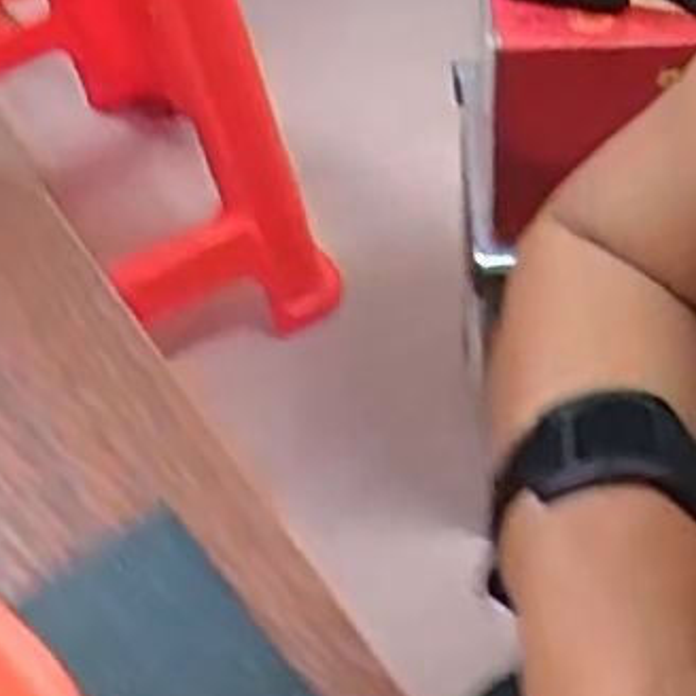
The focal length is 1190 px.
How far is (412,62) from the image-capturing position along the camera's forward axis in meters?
1.89

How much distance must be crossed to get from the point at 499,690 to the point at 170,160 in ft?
2.73

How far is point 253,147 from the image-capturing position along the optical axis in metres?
0.96

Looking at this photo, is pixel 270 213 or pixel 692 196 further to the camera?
pixel 270 213

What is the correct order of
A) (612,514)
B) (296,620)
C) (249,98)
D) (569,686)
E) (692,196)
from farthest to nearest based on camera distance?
(249,98), (296,620), (692,196), (612,514), (569,686)

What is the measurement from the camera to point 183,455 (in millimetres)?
384

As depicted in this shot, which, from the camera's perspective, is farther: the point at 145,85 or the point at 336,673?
the point at 145,85

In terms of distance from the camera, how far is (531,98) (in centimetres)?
61.8

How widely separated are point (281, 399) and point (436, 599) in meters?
0.27

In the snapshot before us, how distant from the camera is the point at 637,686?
20.9 centimetres

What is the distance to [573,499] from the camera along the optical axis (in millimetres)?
260

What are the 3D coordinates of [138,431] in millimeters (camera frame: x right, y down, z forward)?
(-67, 27, 390)

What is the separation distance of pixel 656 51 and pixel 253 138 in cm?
43.2

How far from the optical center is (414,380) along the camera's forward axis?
3.862 ft

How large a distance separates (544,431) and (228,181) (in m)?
0.70

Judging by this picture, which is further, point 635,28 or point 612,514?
point 635,28

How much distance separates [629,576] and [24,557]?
20.3 centimetres

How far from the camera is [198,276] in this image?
38.38 inches

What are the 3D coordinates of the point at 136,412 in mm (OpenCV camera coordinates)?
(-69, 21, 396)

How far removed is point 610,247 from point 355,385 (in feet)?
2.72

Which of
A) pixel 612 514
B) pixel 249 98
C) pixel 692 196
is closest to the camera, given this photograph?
pixel 612 514

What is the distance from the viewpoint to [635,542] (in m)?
0.24

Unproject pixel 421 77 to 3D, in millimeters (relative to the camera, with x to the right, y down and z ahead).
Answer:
(119, -441, 1911)
